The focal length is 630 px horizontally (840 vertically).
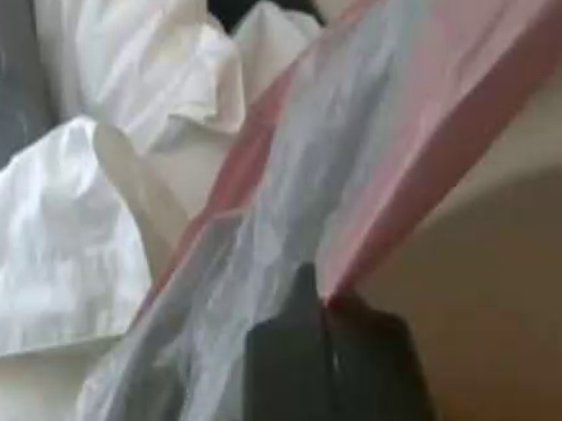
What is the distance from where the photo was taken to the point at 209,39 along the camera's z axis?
2.400ft

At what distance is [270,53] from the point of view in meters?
0.776

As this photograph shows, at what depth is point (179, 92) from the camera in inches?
27.37

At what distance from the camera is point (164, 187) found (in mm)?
465

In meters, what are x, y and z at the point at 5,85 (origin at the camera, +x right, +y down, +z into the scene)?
(-0.303, -0.103, 0.688)

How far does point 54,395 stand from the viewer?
482mm

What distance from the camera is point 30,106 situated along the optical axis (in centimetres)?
71.4

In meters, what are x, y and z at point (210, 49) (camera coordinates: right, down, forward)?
(-0.080, -0.136, 0.715)

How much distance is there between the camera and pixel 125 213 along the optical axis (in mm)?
413

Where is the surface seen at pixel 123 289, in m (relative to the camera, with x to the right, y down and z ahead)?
(-0.109, 0.041, 0.430)

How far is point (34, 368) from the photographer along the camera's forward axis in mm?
487

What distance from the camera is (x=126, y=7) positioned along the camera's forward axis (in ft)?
2.377
